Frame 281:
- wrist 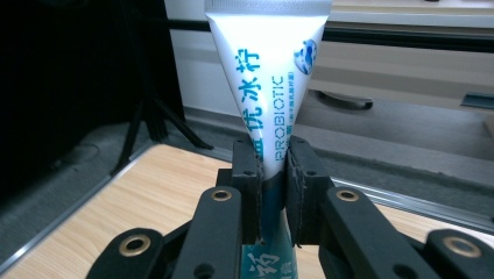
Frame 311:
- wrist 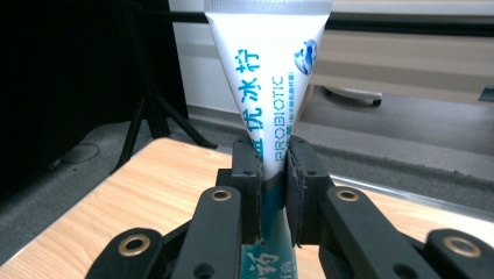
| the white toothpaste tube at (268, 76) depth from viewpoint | 0.081 metres |
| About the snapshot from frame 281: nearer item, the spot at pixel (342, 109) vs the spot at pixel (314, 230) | the spot at pixel (314, 230) |
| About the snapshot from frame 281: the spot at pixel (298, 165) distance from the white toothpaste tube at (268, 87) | 0.027 metres |
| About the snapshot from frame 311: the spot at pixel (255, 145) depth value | 0.090 metres |
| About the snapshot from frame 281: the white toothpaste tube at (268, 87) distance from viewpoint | 0.082 metres |
